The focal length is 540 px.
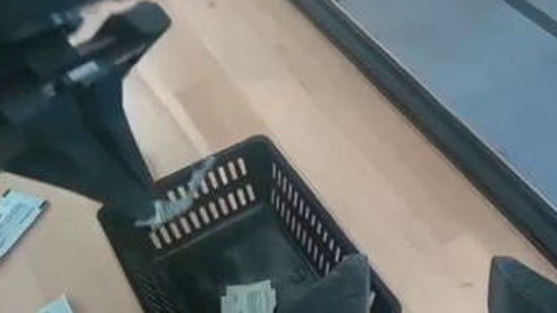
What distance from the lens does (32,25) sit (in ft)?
0.85

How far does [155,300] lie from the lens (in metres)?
0.31

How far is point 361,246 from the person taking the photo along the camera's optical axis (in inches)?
14.12

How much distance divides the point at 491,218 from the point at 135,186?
0.764 ft

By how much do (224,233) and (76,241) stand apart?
10.0 cm

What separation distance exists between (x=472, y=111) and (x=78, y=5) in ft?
4.95

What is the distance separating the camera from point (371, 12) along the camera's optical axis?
6.463ft

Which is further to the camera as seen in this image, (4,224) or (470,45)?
(470,45)

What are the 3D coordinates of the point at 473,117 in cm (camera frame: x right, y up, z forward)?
(59.8, 12.1, 158.6)

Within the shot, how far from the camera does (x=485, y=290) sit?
1.065 feet

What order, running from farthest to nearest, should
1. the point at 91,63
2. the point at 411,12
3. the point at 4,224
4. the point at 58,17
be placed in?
the point at 411,12, the point at 4,224, the point at 91,63, the point at 58,17

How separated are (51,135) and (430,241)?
232 mm

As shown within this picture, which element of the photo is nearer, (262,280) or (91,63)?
(91,63)

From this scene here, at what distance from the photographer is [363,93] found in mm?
455

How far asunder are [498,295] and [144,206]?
0.24 metres

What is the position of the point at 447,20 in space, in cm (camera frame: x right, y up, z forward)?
(61.0, 49.1, 190.3)

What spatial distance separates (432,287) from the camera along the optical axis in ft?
1.09

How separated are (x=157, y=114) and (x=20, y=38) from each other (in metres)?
0.20

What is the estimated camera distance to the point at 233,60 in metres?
0.50

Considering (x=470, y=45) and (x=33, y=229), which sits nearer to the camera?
(x=33, y=229)

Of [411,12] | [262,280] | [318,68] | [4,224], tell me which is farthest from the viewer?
[411,12]

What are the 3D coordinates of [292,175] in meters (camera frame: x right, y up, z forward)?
(0.010, -0.012, 0.334)

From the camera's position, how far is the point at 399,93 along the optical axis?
43.5 centimetres
